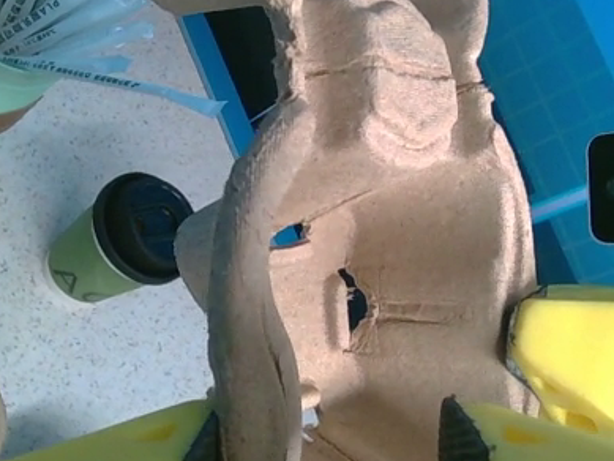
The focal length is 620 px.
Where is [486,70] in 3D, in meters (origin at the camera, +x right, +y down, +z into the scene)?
(0.188, -0.167, 0.627)

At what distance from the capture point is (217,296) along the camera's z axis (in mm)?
87

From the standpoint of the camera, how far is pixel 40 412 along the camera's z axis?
0.475 metres

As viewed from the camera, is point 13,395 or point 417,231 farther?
point 13,395

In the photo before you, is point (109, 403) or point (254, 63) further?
point (254, 63)

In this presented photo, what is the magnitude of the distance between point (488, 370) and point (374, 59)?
3.45 inches

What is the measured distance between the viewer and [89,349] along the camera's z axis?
1.715ft

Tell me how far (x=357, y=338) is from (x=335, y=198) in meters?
0.050

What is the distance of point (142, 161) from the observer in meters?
0.640

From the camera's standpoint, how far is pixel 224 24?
0.811m

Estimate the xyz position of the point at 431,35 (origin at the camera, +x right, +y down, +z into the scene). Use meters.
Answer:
(0.025, -0.040, 0.122)

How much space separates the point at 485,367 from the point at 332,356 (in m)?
0.039

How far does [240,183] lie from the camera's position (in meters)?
0.090

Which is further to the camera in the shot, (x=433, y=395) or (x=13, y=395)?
(x=13, y=395)

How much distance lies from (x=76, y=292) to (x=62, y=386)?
73mm

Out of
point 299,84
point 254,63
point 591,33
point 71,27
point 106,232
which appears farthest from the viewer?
point 254,63

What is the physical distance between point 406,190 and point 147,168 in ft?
1.733

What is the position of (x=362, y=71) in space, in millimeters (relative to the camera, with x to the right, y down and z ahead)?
(10, -28, 107)

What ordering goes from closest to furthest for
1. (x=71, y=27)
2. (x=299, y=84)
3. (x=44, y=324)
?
(x=299, y=84) → (x=71, y=27) → (x=44, y=324)

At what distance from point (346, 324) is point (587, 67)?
20.36 inches

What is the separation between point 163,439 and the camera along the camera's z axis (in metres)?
0.077

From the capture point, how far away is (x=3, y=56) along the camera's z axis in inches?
15.08

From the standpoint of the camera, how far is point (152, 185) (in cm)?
47.4
